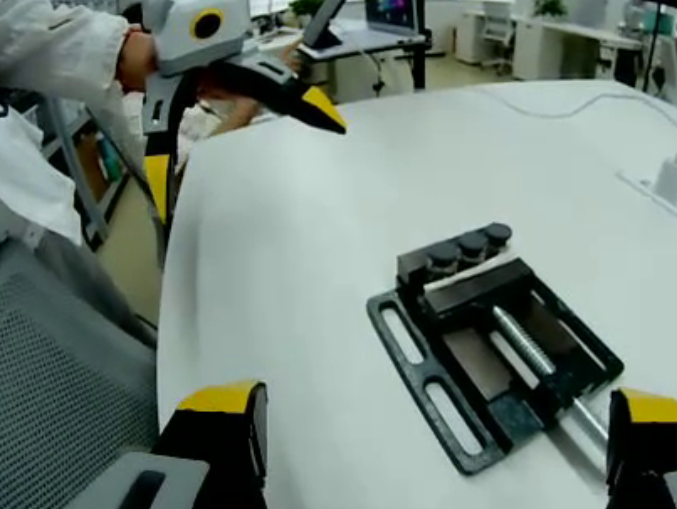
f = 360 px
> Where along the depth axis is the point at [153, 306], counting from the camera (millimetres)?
1306
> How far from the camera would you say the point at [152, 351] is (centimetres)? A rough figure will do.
28
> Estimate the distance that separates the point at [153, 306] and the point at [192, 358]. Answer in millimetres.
1238
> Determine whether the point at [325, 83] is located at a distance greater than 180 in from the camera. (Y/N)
N
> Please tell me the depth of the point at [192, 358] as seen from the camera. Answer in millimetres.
258
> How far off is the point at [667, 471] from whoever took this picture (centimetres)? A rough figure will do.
4
